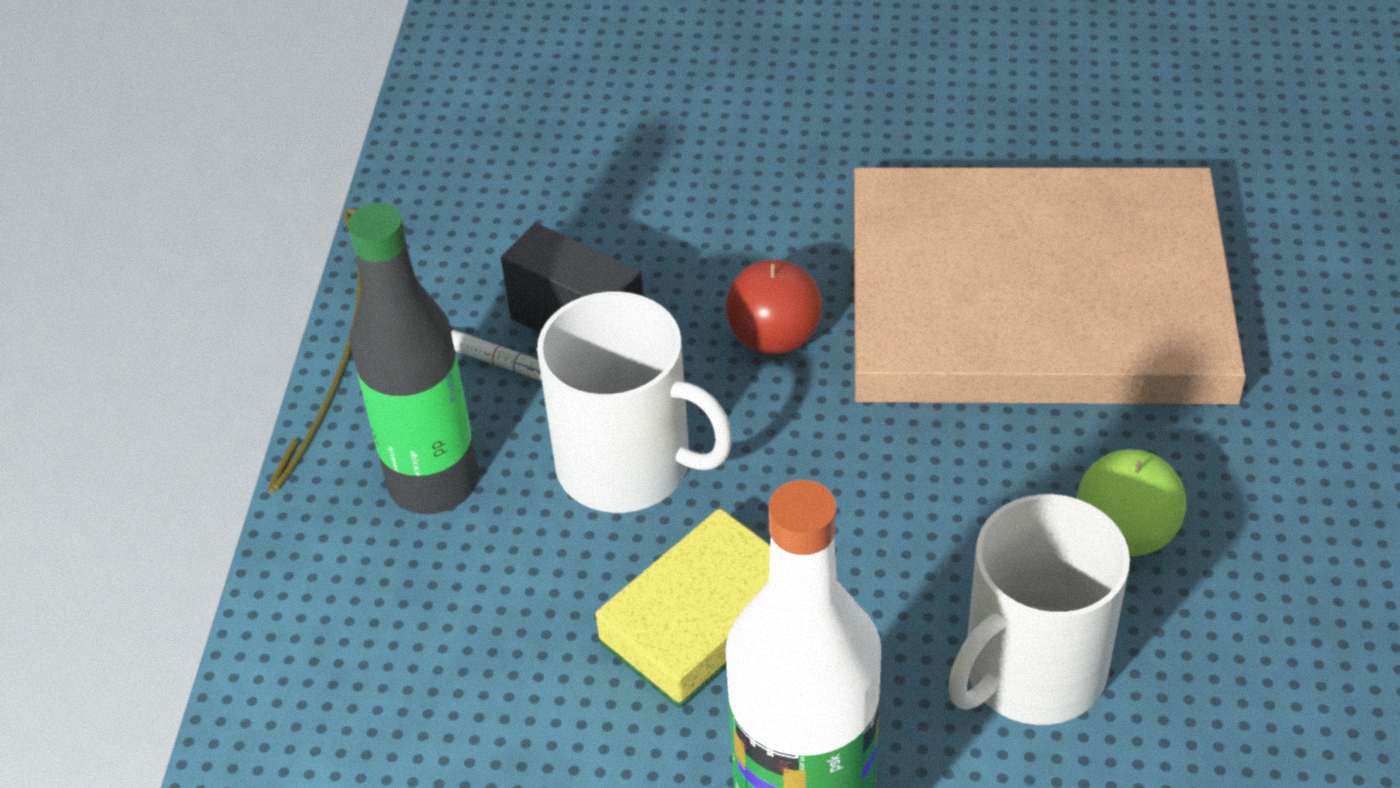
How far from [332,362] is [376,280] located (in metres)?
0.242

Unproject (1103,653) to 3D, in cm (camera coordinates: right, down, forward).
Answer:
(22.7, 14.6, 116.0)

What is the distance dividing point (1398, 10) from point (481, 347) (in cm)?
76.4

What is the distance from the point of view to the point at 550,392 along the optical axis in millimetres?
1248

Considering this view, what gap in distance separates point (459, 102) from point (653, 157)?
0.164 m

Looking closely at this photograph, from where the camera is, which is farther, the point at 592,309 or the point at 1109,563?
the point at 592,309

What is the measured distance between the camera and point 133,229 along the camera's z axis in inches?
104.50

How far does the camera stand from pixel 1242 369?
132.4 cm

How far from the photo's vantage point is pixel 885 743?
1189 millimetres

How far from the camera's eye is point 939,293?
4.523 ft

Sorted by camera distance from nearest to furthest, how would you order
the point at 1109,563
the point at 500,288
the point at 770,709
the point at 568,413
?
the point at 770,709
the point at 1109,563
the point at 568,413
the point at 500,288

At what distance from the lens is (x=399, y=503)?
1315 millimetres

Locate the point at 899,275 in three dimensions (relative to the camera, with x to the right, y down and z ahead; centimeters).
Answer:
(13.5, -8.0, 139.1)

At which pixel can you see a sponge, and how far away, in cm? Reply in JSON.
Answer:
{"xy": [686, 607], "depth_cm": 121.7}

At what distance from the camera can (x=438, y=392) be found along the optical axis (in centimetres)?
123.5

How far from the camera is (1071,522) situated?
117.4 centimetres

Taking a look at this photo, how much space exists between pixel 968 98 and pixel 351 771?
0.695m

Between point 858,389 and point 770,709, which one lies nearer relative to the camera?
point 770,709
